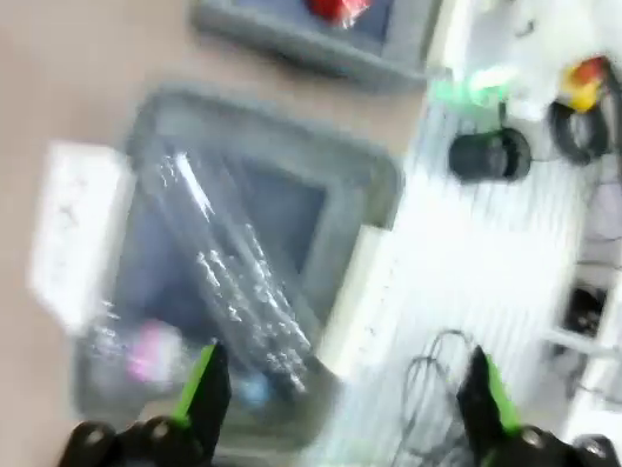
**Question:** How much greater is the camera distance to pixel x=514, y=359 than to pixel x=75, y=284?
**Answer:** 42.2 cm

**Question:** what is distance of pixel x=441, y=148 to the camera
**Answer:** 61.1 cm

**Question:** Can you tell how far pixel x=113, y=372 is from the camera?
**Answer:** 31.4 cm

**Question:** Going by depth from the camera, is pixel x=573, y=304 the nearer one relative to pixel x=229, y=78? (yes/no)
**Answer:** No

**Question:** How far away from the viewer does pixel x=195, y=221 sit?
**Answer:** 37.9 cm

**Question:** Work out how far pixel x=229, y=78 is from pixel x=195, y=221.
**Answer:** 13.9 cm

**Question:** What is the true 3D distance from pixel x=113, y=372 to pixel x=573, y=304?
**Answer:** 80.9 cm

